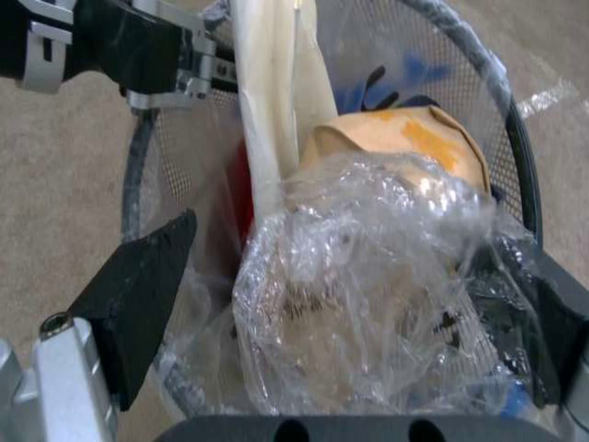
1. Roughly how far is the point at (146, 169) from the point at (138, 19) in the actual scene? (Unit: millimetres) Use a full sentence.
The estimated distance from the point at (138, 19) to the point at (146, 169) is 62 millimeters.
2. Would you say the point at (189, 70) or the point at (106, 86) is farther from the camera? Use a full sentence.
Of the point at (189, 70) and the point at (106, 86), the camera is farther from the point at (106, 86).
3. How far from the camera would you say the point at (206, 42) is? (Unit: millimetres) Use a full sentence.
The depth at the point at (206, 42) is 174 millimeters.
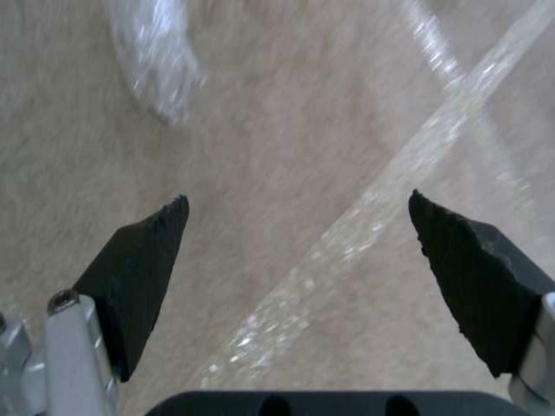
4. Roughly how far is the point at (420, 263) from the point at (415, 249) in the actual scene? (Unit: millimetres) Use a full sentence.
The estimated distance from the point at (415, 249) to the point at (420, 263) is 12 millimeters.
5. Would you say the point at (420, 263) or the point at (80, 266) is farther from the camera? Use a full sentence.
Of the point at (420, 263) and the point at (80, 266), the camera is farther from the point at (420, 263).
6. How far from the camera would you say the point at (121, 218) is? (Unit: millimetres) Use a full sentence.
The depth at the point at (121, 218) is 206 millimeters.
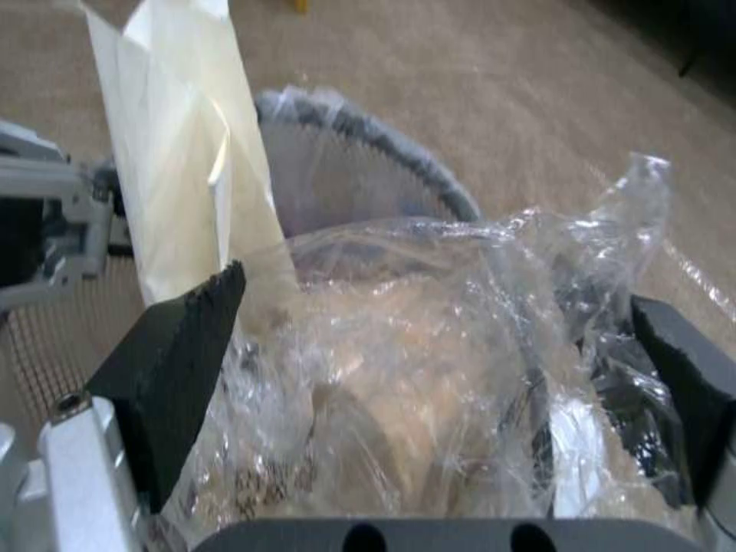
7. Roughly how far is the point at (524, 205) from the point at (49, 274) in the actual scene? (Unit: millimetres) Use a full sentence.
The estimated distance from the point at (49, 274) to the point at (524, 205) is 932 millimeters.
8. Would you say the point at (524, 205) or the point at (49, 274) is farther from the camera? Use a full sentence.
Of the point at (524, 205) and the point at (49, 274), the camera is farther from the point at (524, 205).
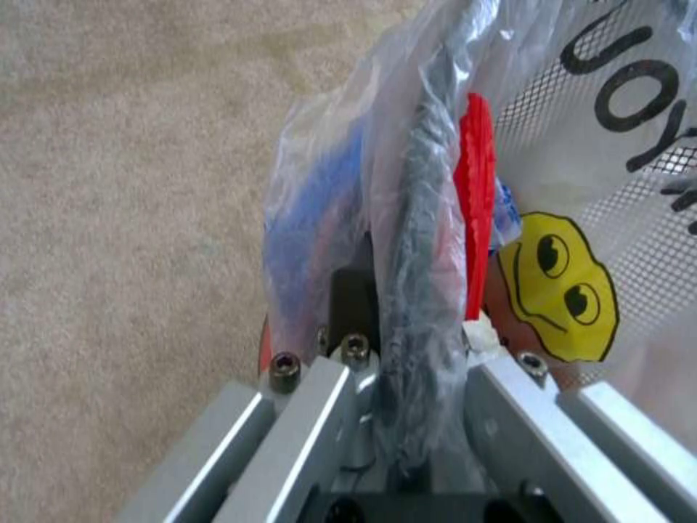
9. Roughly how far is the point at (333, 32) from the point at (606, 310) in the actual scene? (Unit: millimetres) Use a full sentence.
The estimated distance from the point at (606, 310) to the point at (333, 32) is 683 millimeters.
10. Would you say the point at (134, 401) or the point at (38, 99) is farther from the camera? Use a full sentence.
Of the point at (134, 401) and the point at (38, 99), the camera is farther from the point at (38, 99).
